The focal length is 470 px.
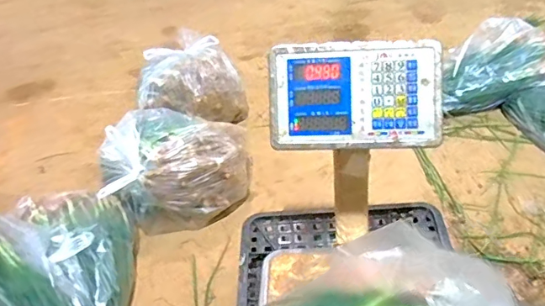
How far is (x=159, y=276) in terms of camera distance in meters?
1.018

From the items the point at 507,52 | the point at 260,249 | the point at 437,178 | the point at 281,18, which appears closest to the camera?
the point at 260,249

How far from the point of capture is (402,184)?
3.753 ft

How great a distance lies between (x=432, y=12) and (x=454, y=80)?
587 mm

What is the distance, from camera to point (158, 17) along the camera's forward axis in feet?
6.371

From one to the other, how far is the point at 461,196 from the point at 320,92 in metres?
0.588

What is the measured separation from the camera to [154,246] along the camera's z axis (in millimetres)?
1062

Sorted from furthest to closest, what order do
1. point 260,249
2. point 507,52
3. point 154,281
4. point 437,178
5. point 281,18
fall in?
point 281,18 > point 507,52 > point 437,178 > point 154,281 > point 260,249

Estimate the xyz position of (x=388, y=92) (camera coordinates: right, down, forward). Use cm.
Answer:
(16.1, -8.4, 65.9)

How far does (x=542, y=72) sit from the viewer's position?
1.234 m

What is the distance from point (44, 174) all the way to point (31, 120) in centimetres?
23.7

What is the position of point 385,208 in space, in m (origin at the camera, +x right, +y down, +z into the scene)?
(0.224, 0.109, 0.937)

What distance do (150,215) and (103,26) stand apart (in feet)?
3.868

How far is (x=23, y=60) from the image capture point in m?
1.774

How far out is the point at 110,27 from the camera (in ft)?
6.375

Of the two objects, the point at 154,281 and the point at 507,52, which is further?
the point at 507,52

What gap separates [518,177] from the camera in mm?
1115

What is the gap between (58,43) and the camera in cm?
181.5

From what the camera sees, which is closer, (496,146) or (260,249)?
(260,249)

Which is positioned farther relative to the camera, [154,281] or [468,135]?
[468,135]

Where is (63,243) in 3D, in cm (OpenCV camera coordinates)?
(-42.2, 18.3, 95.7)

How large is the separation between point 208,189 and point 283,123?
1.443 feet

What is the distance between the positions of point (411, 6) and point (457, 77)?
24.56 inches
